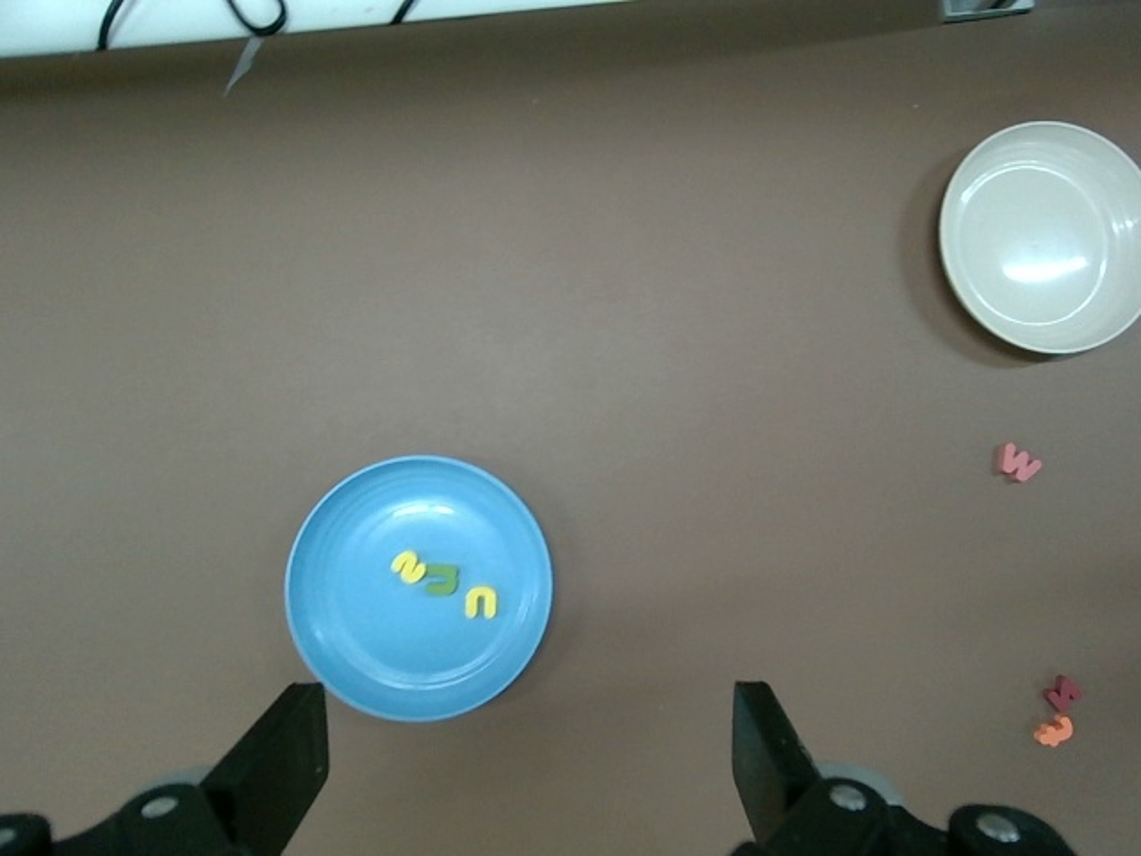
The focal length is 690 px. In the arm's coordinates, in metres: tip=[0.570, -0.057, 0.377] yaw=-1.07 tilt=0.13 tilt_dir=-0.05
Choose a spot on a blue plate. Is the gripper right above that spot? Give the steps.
Blue plate: pixel (418, 578)
Going straight down, the gripper lands at: (531, 530)
Offset right in the image ≈ -0.088 m
Offset up in the image ≈ -0.036 m
Image right, in the arm's axes = (cos(yaw), sin(yaw)) = (cos(-1.07), sin(-1.07)) = (0.480, -0.877)
Image up, in the arm's axes = (-sin(yaw), cos(yaw)) = (0.877, 0.480)
Move = offset right · image right + offset up · image up = -0.088 · (0.480, -0.877) + (-0.036) · (0.877, 0.480) = (-0.074, 0.060) m
Goal = tip + move = (0.570, -0.057) + (-0.074, 0.060) = (0.496, 0.003) m
Length of the move = √((-0.074)² + 0.060²) = 0.095 m
Lined up (within 0.02 m)? 0.095 ≥ 0.02, so no
